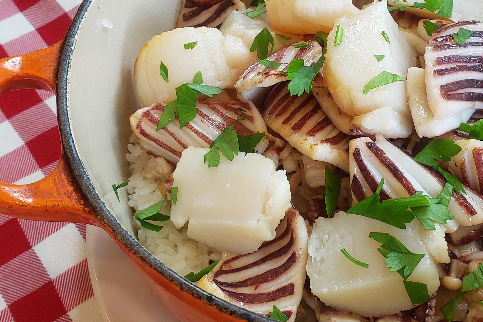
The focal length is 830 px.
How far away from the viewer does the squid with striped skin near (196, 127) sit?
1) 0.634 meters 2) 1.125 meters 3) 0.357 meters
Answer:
3) 0.357 meters
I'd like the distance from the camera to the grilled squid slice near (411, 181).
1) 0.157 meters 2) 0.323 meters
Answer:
2) 0.323 meters
